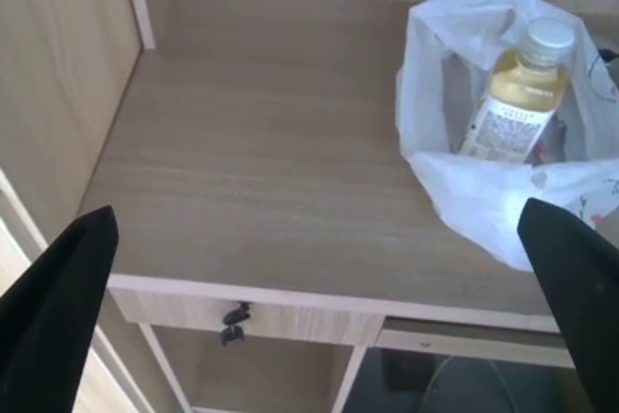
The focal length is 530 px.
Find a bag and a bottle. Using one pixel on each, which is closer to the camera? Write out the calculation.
Bag: pixel (467, 24), depth ≈ 59.4 cm
Bottle: pixel (520, 100), depth ≈ 44.9 cm
Compare the depths: 44.9 < 59.4
Closer: bottle
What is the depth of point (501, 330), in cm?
57.8
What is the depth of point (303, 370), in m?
1.096
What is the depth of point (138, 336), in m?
0.773
